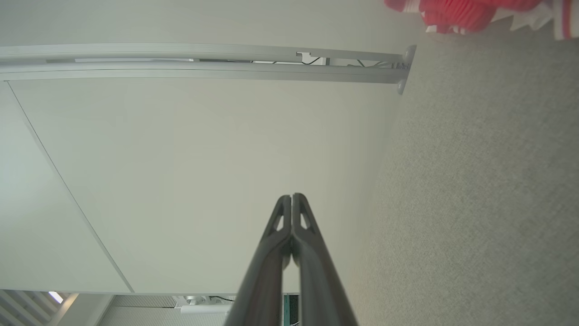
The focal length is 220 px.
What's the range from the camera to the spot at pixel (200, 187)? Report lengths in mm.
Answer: 739 mm
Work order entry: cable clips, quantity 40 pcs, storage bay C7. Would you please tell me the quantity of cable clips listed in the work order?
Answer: The work order lists 40 pcs of cable clips.
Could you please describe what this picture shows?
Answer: A sideways view from behind a dark two-fingered gripper shows a large pale panel, a light metal frame with cables, a grey speckled surface and some red and white items at the top right.
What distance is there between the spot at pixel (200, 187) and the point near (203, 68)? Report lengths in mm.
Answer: 368 mm
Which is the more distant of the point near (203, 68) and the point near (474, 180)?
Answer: The point near (203, 68)
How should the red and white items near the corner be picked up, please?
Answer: Gently, with a light grip.
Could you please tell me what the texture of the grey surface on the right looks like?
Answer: Finely speckled, like carpet.
